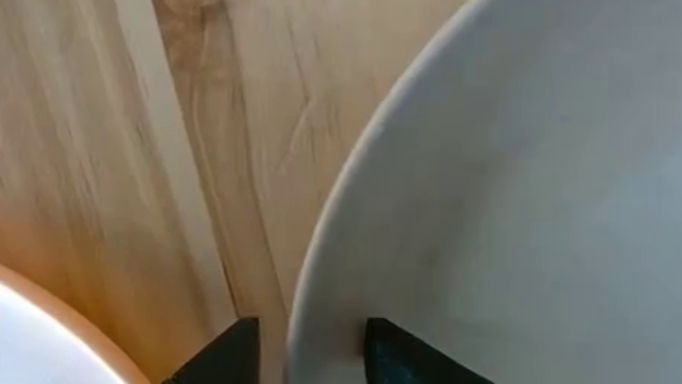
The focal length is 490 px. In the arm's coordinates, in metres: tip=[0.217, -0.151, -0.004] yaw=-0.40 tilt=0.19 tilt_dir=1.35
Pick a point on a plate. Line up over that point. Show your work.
Plate: at (533, 231)
Spot straight below the gripper: (319, 340)
Offset right in the image ≈ 0.046 m
Offset up in the image ≈ 0.025 m
Image right, in the arm's axes = (cos(yaw), sin(yaw)) = (cos(-0.40), sin(-0.40)) = (0.921, -0.389)
Image up, in the arm's axes = (-sin(yaw), cos(yaw)) = (0.389, 0.921)
Move = offset right × image right + offset up × image up = 0.046 × (0.921, -0.389) + 0.025 × (0.389, 0.921) = (0.052, 0.005) m
New position = tip + move = (0.217, -0.151) + (0.052, 0.005) = (0.269, -0.146) m
Distance to move = √(0.052² + 0.005²) = 0.052 m
Lined up before moving (within 0.02 m)? 0.052 ≥ 0.02, so no
